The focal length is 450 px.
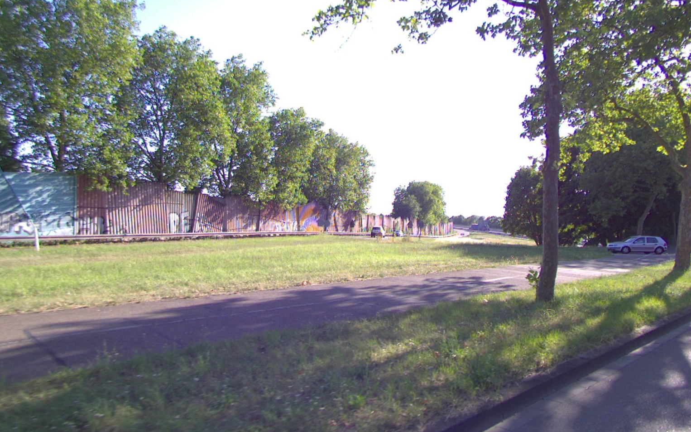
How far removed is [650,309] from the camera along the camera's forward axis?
7208mm

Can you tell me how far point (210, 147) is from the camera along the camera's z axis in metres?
42.5

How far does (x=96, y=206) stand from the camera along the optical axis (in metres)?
32.6

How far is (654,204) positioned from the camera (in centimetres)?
4707

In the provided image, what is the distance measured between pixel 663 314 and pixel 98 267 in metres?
14.7

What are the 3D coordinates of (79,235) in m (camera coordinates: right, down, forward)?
(-18.19, 1.27, 30.00)

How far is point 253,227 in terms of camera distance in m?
52.8

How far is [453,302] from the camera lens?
28.3ft

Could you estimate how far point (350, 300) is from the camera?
9.09 metres

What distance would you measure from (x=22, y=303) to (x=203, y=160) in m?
32.6

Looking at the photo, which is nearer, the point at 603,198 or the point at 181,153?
the point at 181,153

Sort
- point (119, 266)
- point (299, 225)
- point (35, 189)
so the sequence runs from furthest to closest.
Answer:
point (299, 225) > point (35, 189) > point (119, 266)

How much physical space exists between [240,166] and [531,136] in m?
37.3

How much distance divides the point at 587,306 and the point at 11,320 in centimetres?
894

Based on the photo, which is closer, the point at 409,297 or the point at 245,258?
the point at 409,297

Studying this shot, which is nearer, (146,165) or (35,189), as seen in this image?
(35,189)

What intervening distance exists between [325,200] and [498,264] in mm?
57000

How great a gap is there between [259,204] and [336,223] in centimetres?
2677

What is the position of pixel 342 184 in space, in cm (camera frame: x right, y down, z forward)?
(-59, -496, 7363)

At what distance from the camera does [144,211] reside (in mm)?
36698

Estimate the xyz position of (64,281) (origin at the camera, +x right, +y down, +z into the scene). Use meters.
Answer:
(-6.47, 1.46, 10.06)

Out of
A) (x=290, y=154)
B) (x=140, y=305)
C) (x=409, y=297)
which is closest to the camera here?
(x=140, y=305)

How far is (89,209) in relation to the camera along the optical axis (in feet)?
105
